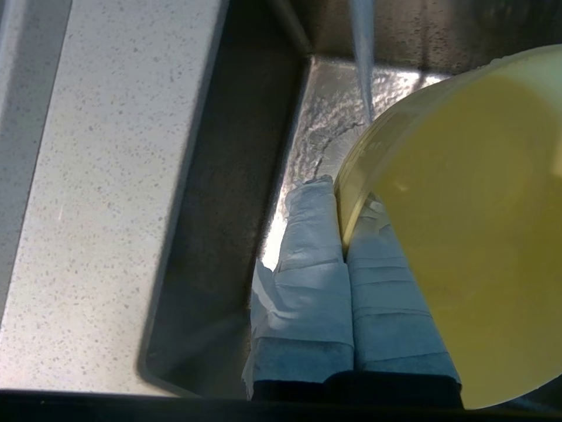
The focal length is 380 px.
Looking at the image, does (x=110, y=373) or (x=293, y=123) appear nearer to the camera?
(x=110, y=373)

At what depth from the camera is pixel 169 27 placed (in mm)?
336

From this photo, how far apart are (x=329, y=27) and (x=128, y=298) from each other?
377mm

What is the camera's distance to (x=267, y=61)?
0.427 metres

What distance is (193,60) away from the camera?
1.082 ft

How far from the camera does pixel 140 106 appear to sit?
0.341 meters

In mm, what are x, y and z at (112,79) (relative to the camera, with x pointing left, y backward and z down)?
(153, -348, -119)

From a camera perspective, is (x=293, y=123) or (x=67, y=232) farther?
(x=293, y=123)

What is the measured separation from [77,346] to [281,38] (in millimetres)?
390

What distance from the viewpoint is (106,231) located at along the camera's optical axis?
347 millimetres

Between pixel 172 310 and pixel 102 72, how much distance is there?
23.0cm

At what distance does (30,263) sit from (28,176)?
3.20 inches

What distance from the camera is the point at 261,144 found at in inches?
18.31

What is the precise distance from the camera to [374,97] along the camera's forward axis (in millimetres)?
500

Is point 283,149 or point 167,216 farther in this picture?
point 283,149

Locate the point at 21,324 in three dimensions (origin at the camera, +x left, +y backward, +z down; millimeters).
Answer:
(243, -364, 107)

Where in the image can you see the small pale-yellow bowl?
[508, 235]

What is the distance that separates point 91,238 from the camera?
351mm
